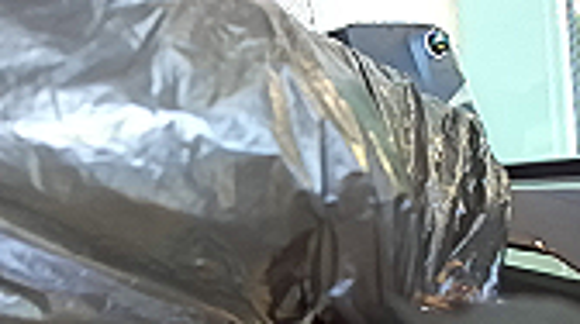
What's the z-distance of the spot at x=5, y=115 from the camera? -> 3.2 inches
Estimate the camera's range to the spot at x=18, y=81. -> 3.2 inches
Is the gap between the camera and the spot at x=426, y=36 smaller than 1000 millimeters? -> yes
